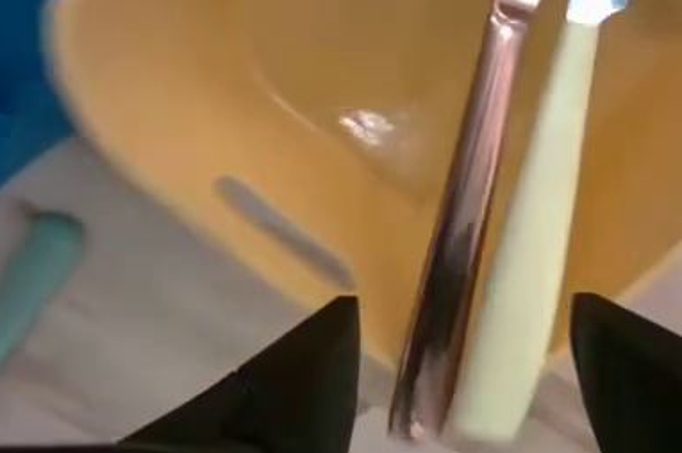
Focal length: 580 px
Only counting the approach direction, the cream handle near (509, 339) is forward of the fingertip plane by 29 mm.
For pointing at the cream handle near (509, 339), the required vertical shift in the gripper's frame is down.
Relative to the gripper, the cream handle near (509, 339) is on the right.
